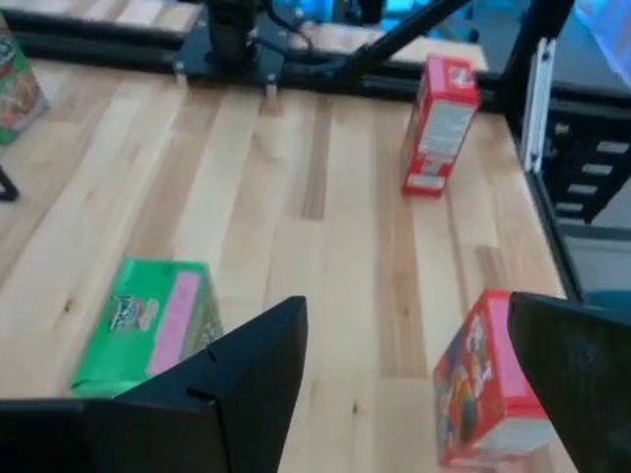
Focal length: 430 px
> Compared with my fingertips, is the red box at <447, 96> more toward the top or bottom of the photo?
Top
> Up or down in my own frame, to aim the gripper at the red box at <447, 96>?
Up
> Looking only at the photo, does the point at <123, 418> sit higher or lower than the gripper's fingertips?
Lower
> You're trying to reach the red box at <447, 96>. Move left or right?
right
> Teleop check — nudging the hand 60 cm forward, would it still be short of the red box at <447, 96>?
No
